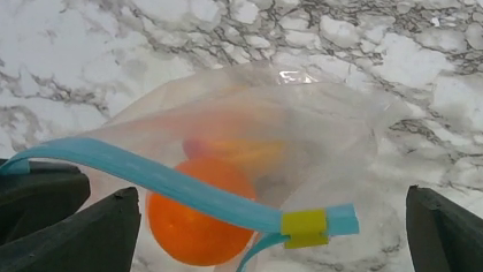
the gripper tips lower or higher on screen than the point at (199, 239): higher
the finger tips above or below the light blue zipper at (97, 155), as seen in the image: below
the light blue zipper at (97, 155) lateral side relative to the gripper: left
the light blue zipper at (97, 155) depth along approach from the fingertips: 0.4 inches
